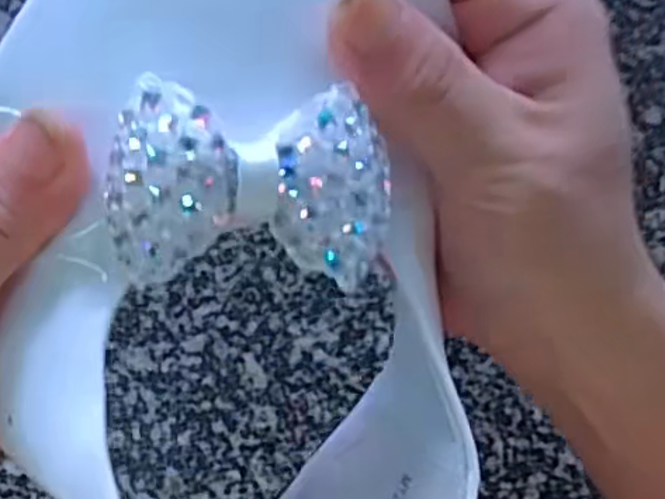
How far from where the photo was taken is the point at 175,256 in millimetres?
162

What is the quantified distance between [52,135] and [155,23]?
0.106 ft

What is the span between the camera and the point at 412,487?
19.7 centimetres

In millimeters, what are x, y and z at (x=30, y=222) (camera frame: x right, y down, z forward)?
(-58, -5, 156)

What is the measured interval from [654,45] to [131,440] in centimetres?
25.3

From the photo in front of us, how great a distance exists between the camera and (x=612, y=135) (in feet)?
0.622

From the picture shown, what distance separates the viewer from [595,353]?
0.691 feet

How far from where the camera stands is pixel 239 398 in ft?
0.999

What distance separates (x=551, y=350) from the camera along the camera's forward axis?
0.213 meters

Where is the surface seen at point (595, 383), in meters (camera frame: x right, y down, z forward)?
(0.063, 0.034, 0.220)

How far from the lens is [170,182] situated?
0.154 metres

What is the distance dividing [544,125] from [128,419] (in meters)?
0.180

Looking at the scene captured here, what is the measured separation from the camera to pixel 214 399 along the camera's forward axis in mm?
303

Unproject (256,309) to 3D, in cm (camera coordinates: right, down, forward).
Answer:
(-2.9, 2.3, 31.3)

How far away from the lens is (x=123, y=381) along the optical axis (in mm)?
296
